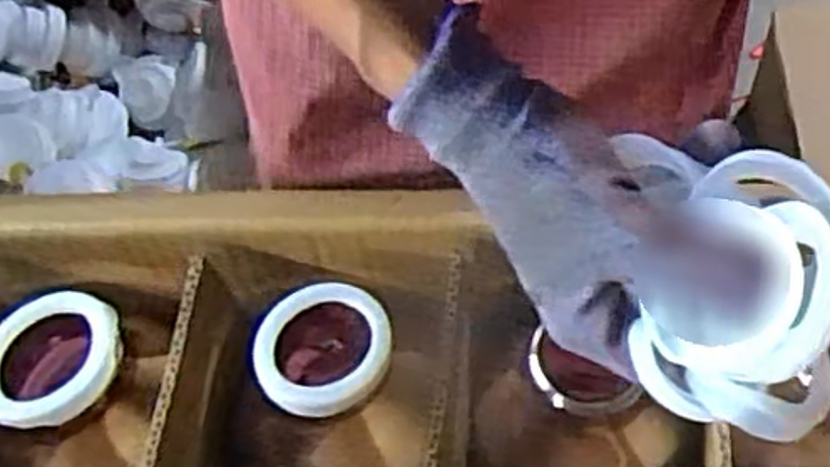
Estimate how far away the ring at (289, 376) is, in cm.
43.5
